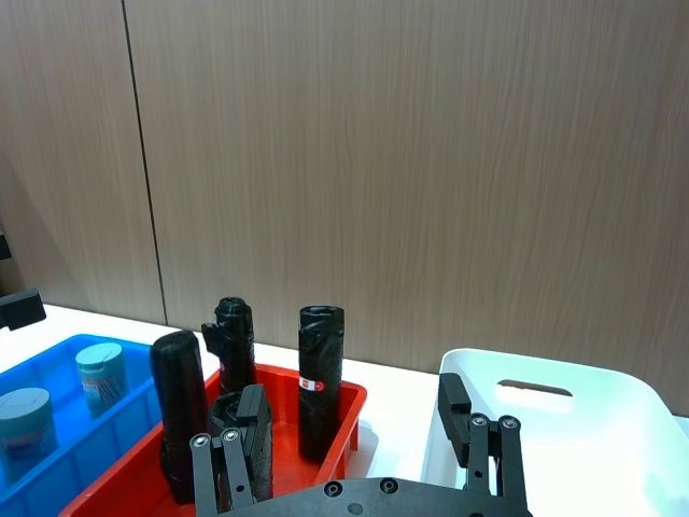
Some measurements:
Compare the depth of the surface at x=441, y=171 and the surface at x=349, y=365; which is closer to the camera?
The surface at x=441, y=171.
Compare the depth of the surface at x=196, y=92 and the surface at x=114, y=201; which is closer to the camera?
The surface at x=196, y=92.
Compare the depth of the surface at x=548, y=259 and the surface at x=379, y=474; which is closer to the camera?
The surface at x=379, y=474.
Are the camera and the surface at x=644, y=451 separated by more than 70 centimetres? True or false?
False.
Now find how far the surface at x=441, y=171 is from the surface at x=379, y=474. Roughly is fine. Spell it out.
Thirty-six centimetres.
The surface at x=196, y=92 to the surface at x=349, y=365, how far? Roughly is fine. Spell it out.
Forty-six centimetres.
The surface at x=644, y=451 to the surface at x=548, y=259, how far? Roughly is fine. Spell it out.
Twenty-three centimetres.
